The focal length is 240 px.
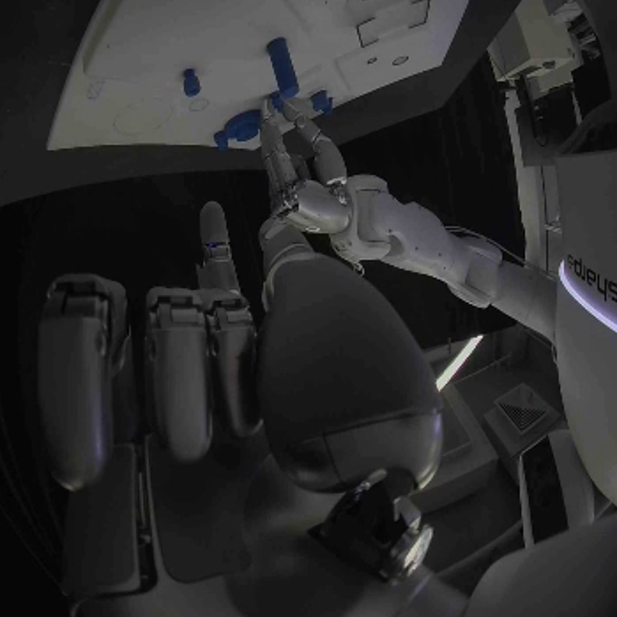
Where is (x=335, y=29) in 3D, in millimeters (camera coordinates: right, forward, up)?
(35, 157, 202)

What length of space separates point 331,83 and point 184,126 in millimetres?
200

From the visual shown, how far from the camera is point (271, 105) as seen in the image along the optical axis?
253 mm

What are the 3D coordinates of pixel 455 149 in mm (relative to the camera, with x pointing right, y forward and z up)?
(897, 1144, 700)

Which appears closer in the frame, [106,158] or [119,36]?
[119,36]

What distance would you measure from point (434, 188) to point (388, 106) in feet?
3.035

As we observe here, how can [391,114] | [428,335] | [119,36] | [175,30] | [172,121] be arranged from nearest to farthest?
[119,36]
[175,30]
[172,121]
[391,114]
[428,335]

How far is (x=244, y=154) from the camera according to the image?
45.9cm

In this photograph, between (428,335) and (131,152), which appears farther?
(428,335)

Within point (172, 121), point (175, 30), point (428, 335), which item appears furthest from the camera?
point (428, 335)

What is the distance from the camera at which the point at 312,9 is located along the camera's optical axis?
0.126 meters

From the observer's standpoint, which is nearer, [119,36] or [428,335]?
[119,36]

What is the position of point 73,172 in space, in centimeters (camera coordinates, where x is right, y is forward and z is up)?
(-28.3, 17.3, 12.5)

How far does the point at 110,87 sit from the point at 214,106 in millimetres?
130

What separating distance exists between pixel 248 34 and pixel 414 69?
302 mm

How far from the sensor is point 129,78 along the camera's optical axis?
3.82 inches

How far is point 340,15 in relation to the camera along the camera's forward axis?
0.140 meters

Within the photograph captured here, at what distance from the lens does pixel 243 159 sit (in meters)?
0.495

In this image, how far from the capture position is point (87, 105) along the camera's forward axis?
0.103m

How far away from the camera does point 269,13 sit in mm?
105

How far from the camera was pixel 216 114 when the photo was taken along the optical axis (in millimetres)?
231

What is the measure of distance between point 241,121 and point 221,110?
0.128ft

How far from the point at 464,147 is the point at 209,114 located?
149.0 centimetres
